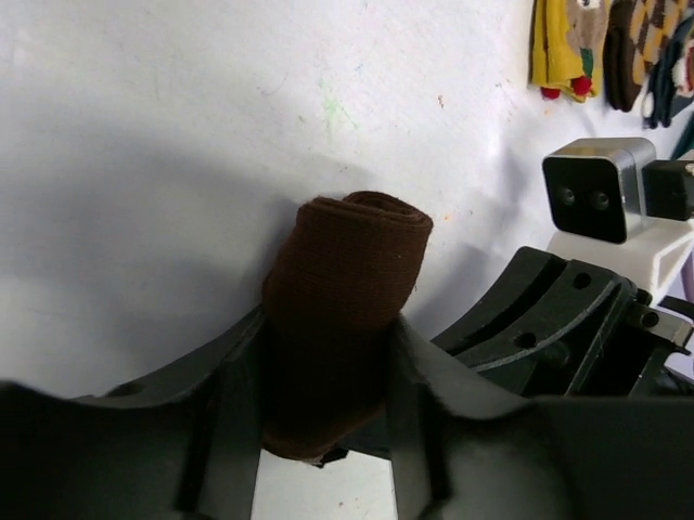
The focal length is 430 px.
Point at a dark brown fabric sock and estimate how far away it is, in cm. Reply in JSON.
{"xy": [338, 284], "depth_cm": 12.3}
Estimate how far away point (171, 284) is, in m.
0.127
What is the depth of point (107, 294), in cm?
11.5
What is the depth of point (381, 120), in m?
0.168
